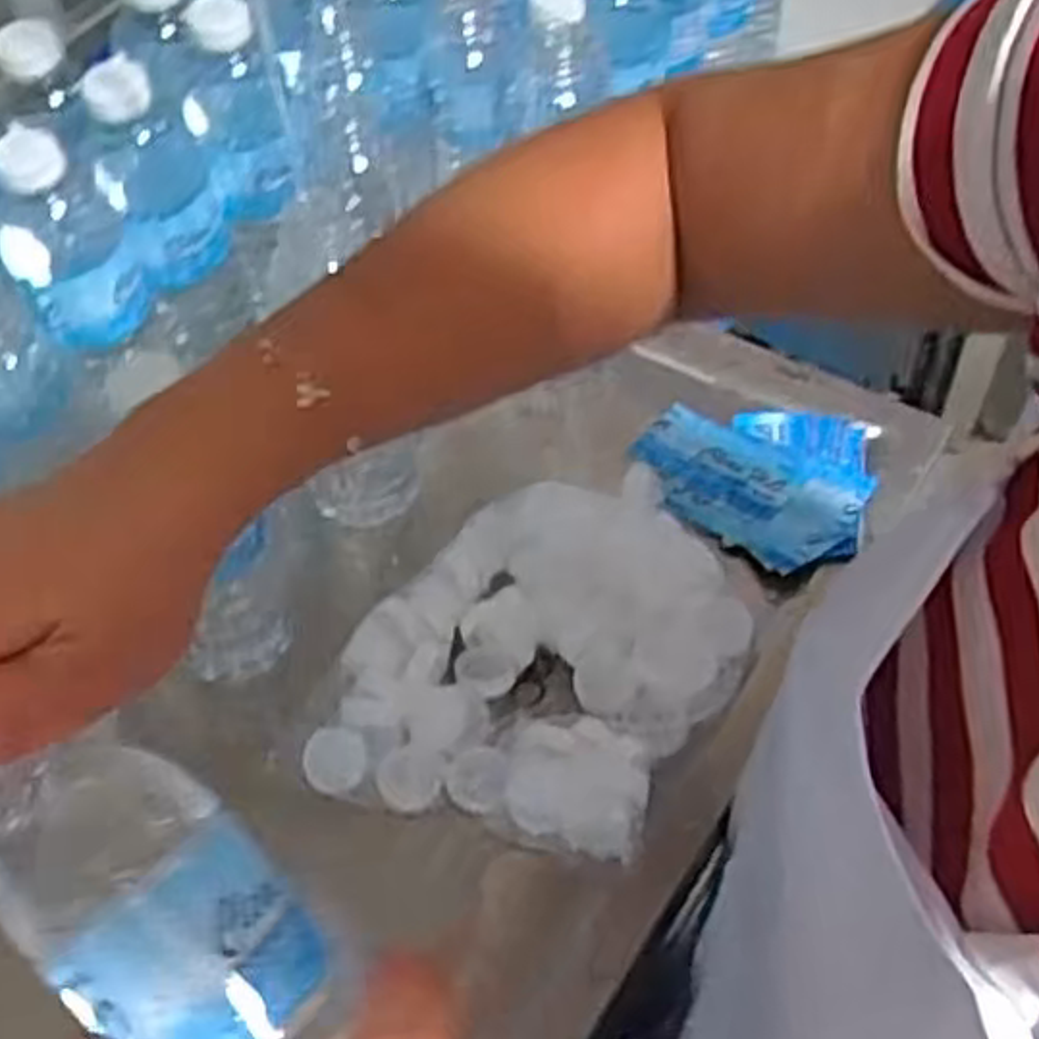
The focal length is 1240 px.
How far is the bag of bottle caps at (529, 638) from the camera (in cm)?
63.5
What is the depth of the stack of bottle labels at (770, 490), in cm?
71.1
